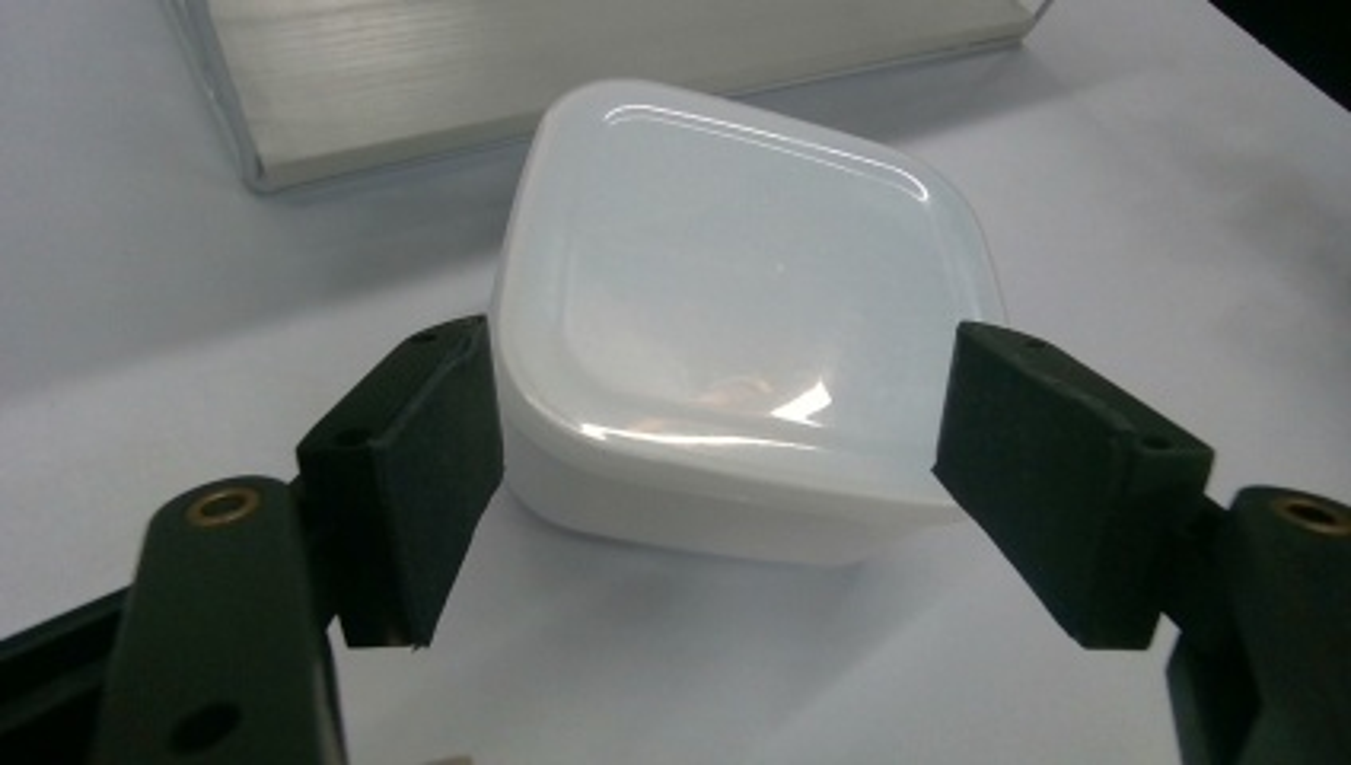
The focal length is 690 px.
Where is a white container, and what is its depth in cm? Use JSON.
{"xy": [744, 278], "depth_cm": 16.5}
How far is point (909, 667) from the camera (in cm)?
19.2
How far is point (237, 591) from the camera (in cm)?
6.1
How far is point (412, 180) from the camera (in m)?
0.229
